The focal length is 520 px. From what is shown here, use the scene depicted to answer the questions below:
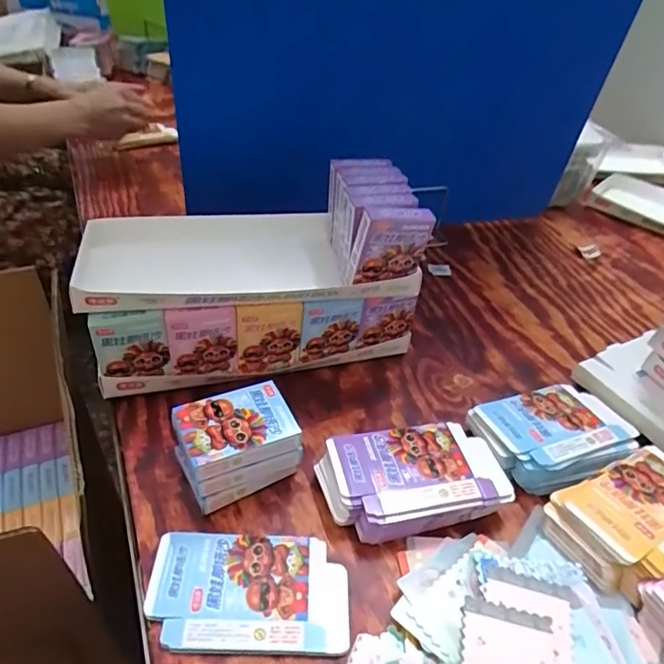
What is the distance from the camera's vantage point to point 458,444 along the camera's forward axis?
18.65 inches

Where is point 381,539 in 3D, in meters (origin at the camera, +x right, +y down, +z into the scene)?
(0.041, 0.170, 0.423)

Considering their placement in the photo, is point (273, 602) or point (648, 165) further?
point (648, 165)

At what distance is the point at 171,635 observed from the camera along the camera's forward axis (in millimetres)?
364

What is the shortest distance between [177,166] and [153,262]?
444 mm

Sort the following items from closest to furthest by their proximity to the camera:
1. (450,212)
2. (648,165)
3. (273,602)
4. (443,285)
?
(273,602)
(443,285)
(450,212)
(648,165)

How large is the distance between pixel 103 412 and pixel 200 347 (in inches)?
33.58

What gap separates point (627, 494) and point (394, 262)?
287 mm

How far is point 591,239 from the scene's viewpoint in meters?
0.879

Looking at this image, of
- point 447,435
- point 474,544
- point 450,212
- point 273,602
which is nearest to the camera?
point 273,602

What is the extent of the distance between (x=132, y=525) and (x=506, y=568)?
12.05 inches

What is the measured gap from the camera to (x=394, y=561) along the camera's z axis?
0.425 meters

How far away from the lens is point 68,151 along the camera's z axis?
992 mm

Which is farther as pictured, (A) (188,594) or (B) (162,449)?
(B) (162,449)

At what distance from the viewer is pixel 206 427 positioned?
0.424 m

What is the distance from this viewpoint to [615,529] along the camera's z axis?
1.348 feet

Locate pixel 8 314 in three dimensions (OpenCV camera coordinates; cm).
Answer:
(-39.7, -2.2, 63.2)

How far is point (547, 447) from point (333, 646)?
255 millimetres

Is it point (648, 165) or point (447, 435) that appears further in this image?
point (648, 165)

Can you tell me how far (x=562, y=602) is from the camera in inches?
15.10

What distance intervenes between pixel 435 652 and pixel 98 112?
799 mm

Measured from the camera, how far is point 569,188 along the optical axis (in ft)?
3.009

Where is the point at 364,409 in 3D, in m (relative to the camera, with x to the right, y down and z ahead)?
(0.034, 0.082, 0.547)
